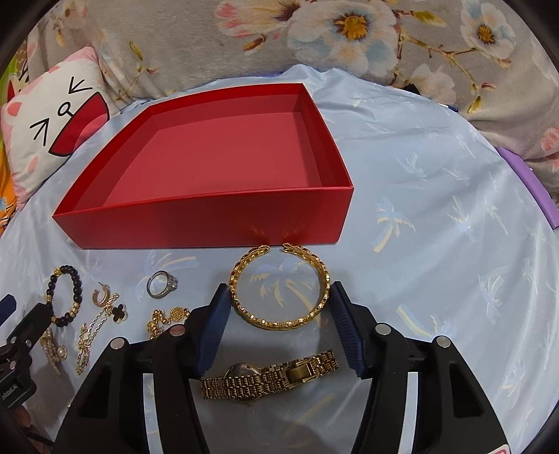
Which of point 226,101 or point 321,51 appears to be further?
point 321,51

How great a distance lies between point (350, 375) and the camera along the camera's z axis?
9.3cm

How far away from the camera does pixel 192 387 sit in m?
0.09

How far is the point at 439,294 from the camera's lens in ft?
0.38

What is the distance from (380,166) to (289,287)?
16.1cm

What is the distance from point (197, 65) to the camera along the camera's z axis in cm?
35.0

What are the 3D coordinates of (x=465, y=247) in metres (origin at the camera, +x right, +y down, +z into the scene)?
(0.161, 0.011, 0.138)

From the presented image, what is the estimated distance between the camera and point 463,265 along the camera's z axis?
5.03 inches

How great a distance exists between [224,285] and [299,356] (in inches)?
2.22

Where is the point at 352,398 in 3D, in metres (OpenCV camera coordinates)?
(0.037, 0.085, 0.085)

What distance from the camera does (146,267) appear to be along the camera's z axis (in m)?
0.14

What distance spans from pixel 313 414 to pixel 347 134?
0.28 metres

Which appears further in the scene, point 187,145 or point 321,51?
point 321,51

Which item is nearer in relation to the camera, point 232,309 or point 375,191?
point 232,309

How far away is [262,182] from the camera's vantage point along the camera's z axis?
0.19 meters

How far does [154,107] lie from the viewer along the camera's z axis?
253 mm

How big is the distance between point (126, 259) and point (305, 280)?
0.14 meters

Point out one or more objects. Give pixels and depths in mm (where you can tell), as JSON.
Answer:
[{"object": "gold bangle", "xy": [280, 284]}, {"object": "gold watch", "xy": [268, 378], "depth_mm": 90}, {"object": "purple strip", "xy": [530, 189]}, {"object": "floral blanket", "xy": [314, 42]}, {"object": "silver ring", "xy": [160, 284]}, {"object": "gold chain", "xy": [164, 320]}]
